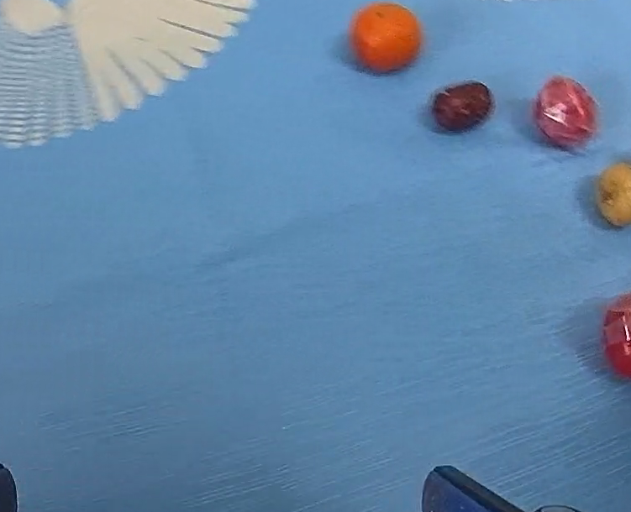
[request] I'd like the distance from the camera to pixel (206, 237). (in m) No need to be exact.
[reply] 0.28 metres
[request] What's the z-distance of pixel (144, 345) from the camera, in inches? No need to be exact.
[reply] 10 inches
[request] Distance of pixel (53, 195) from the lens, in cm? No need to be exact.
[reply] 30 centimetres
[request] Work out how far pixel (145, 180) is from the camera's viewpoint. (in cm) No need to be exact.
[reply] 30 centimetres
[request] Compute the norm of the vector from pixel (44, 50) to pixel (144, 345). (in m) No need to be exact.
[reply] 0.23 metres
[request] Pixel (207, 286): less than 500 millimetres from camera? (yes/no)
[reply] yes
